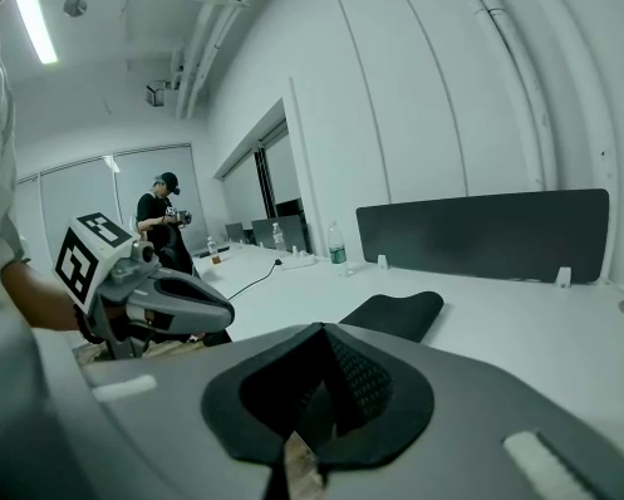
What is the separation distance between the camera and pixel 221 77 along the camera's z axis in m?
1.630

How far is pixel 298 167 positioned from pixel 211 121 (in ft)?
7.091

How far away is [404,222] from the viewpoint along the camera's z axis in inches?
23.34

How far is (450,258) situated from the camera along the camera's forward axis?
512mm

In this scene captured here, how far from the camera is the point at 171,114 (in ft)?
6.786

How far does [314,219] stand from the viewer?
1.100 meters

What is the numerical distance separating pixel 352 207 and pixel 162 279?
0.828 meters

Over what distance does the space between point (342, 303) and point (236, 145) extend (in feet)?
6.132

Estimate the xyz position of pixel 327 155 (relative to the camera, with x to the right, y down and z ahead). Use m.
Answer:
(0.073, -0.485, 0.900)

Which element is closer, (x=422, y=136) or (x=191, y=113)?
(x=422, y=136)

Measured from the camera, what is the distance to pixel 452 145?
476 mm

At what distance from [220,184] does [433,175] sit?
291.2cm

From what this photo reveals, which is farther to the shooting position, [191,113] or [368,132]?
[191,113]

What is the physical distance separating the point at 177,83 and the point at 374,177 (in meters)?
3.079

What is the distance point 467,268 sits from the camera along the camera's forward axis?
477mm

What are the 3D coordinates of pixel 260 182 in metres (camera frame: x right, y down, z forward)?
(-0.513, -0.654, 1.777)

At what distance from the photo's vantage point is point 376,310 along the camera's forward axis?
0.483m

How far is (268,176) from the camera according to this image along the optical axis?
1700 mm

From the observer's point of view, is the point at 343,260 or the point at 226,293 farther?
the point at 226,293

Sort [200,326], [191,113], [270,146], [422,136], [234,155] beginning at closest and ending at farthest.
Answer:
1. [200,326]
2. [422,136]
3. [270,146]
4. [234,155]
5. [191,113]

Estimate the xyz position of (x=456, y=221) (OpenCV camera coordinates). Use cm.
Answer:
(41.5, -7.6, 45.8)

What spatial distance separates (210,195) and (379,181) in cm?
269.3

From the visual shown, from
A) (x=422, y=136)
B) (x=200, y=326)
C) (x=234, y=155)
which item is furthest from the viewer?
(x=234, y=155)
